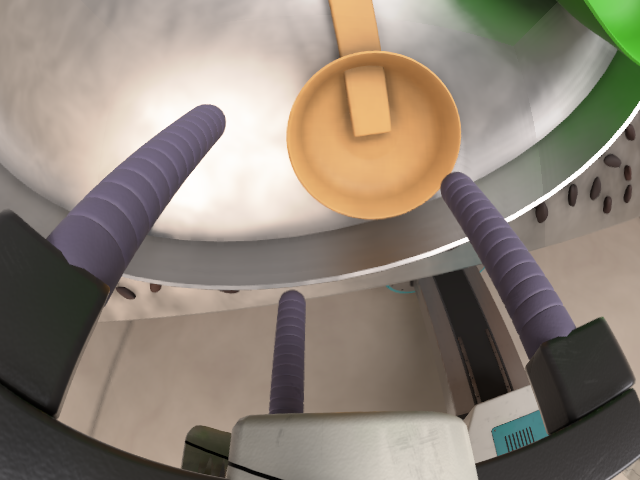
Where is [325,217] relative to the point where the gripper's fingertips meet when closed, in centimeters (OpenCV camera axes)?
(0.5, -0.5, 12.4)

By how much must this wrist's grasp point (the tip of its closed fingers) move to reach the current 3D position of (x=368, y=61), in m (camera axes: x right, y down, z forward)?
(0.030, -0.098, 0.016)

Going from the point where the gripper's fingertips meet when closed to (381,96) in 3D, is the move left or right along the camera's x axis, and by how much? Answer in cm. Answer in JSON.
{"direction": "right", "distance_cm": 4.2}

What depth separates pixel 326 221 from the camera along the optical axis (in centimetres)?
26.7

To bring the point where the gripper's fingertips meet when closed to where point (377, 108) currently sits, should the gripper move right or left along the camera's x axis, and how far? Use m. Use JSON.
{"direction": "right", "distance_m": 0.039}

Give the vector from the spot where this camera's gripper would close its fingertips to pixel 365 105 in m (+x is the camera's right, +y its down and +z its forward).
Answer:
(0.031, -0.076, 0.040)

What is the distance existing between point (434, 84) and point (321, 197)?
0.112 meters

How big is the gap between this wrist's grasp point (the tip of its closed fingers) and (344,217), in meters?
0.127

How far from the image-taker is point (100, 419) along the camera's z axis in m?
1.066

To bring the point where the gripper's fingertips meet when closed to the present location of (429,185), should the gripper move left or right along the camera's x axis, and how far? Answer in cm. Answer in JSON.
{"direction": "right", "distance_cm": 8.2}

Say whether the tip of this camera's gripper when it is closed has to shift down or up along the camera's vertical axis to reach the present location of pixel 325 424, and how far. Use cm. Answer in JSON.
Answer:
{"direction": "down", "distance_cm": 4.2}

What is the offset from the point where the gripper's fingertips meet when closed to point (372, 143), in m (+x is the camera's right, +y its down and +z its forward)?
(0.040, -0.058, 0.069)

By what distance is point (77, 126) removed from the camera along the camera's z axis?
189 mm

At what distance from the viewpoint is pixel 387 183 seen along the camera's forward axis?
222 millimetres

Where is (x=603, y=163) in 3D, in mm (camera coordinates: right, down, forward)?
(353, -95, 222)

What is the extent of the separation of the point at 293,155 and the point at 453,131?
0.113 m

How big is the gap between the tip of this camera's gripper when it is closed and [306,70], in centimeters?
11.4

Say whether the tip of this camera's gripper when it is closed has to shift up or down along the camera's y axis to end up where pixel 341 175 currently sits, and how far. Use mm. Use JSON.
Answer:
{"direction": "up", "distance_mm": 34}

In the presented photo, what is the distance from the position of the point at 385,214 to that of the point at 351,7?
150 mm

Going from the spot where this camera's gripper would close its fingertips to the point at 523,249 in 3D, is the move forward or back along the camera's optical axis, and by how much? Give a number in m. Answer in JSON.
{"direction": "back", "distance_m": 0.061}
